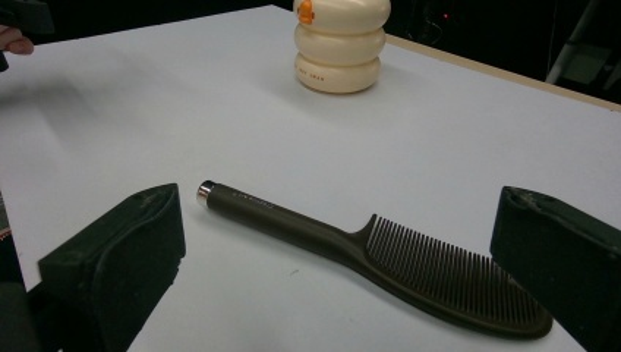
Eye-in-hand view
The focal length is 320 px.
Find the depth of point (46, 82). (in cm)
37.5 centimetres
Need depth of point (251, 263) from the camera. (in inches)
7.7 inches
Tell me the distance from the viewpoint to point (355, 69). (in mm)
345 millimetres
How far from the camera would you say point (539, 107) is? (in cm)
35.0 centimetres
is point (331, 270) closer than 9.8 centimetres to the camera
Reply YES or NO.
NO
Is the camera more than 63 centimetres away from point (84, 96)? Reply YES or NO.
NO
